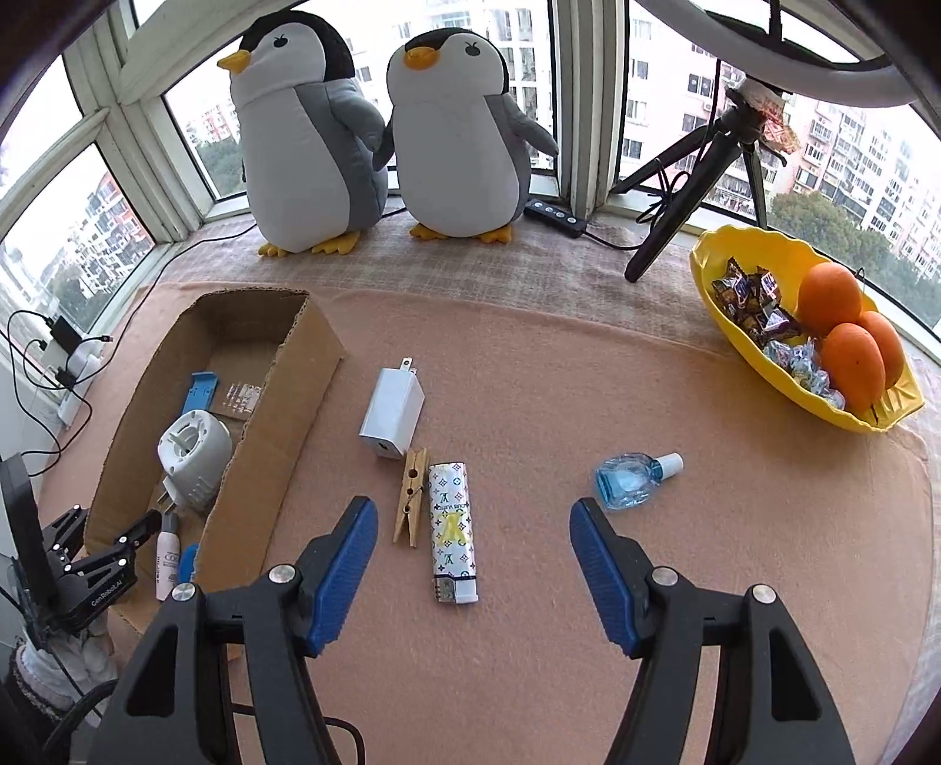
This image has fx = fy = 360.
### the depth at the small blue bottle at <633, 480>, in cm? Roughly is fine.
Roughly 19cm.

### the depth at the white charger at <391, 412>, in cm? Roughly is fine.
Roughly 21cm.

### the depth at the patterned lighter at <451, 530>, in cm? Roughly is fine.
Roughly 19cm.

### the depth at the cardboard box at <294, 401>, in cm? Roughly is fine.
Roughly 22cm.

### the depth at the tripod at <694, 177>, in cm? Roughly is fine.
Roughly 20cm.

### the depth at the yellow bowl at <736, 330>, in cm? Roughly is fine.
Roughly 19cm.

